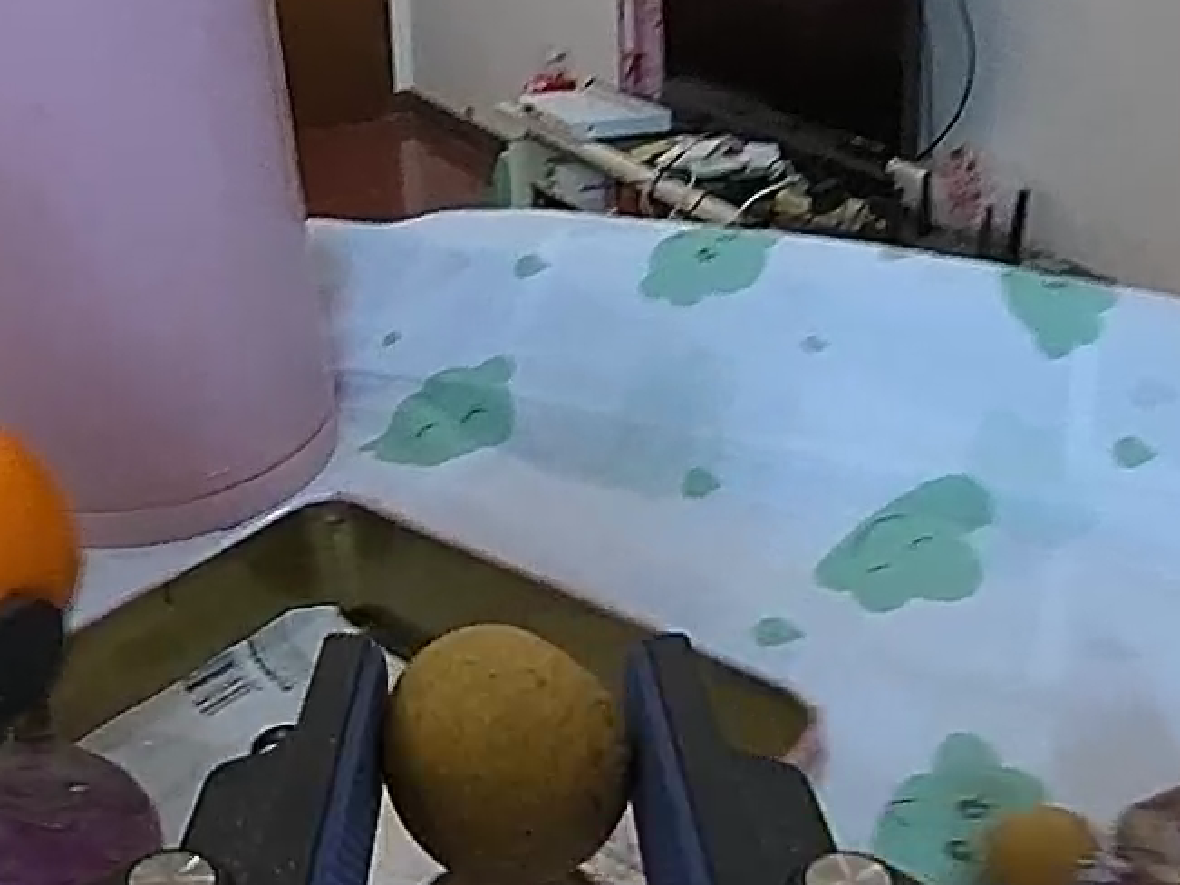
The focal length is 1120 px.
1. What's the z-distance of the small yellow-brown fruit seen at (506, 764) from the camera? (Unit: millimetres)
Roughly 103 mm from the viewpoint.
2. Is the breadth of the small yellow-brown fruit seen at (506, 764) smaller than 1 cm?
no
